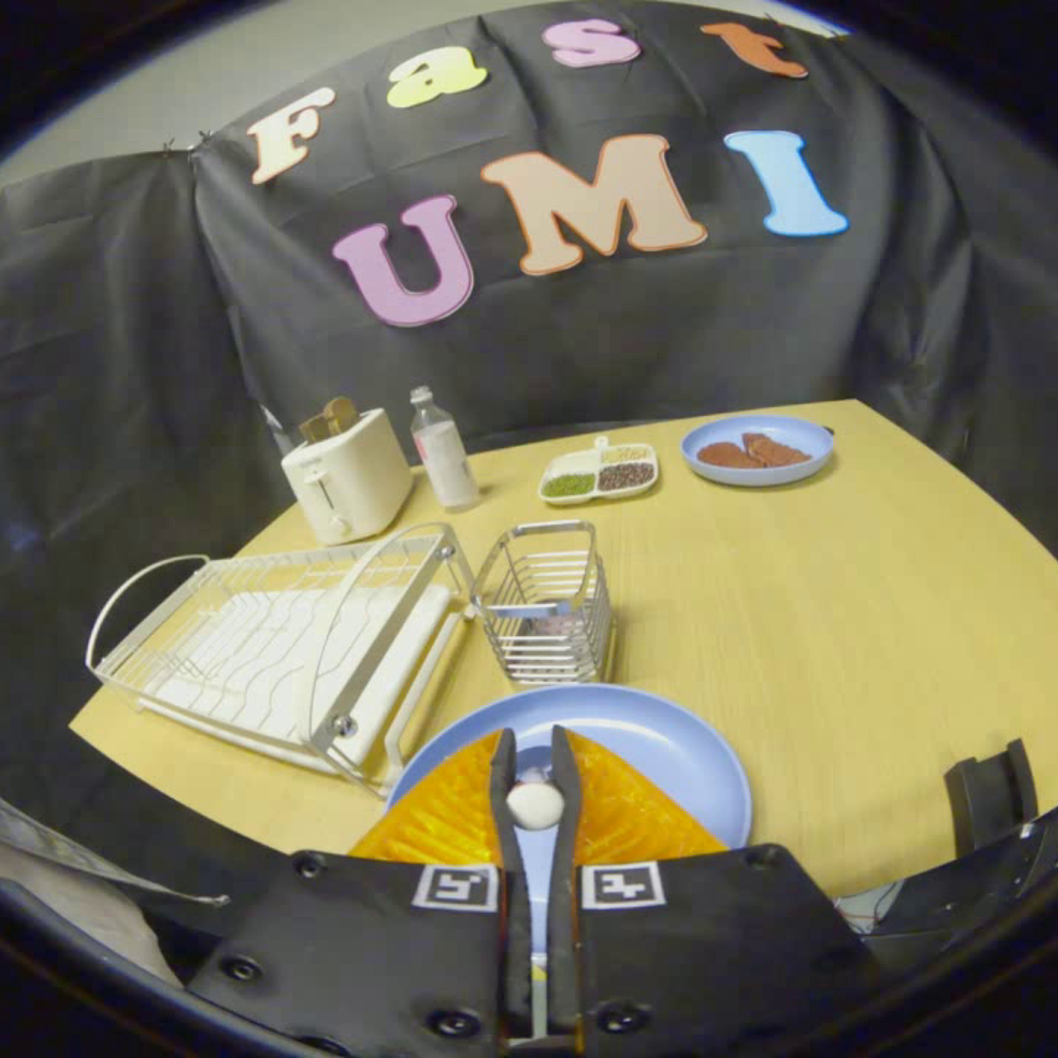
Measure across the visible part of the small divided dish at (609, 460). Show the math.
Actual size ≈ 16.8 cm
Edge pixels: (542, 477), (656, 460)
Size in pixels = √((656 - 542)² + (477 - 460)²) = 115 px
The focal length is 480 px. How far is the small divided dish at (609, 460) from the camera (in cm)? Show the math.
Distance from the camera = focal length · actual size / size in pixels = 480 · 16.8 / 115 = 70.1 cm
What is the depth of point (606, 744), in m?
0.291
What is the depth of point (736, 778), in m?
0.228
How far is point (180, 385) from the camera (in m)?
0.885
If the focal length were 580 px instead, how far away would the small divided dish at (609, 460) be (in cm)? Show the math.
Distance from the camera = focal length · actual size / size in pixels = 580 · 16.8 / 115 = 84.7 cm
